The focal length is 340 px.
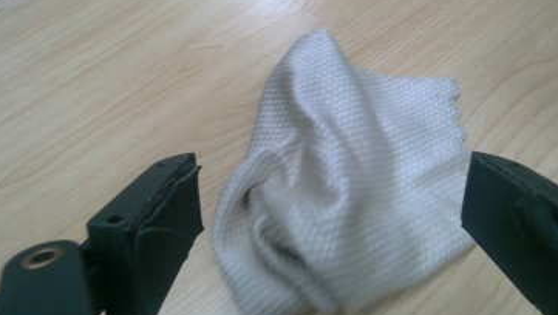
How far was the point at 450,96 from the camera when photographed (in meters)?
0.185

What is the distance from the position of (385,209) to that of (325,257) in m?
0.042

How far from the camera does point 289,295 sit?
0.147 metres

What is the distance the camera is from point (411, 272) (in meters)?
0.145

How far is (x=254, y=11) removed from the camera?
0.238 metres

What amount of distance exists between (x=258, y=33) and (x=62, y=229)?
0.164 metres

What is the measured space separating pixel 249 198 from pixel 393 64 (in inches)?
4.71

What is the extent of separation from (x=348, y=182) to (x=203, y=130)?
3.61 inches

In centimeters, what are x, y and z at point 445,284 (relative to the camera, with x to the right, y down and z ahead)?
(7.2, 5.5, 14.1)

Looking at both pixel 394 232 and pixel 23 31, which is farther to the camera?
pixel 23 31

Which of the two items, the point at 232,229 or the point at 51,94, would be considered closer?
the point at 232,229

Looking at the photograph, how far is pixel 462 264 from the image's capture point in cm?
14.3

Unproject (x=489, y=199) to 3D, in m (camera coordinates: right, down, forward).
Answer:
(0.052, 0.011, 0.081)

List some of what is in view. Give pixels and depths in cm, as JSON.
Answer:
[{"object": "light wooden table", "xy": [84, 65], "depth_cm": 23.2}, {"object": "crumpled pale grey woven cloth", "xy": [347, 190], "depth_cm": 14.6}]

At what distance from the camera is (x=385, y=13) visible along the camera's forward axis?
0.730ft

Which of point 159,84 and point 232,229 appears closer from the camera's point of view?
point 232,229

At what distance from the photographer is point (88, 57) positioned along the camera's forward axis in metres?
0.235

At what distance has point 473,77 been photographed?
0.620 feet
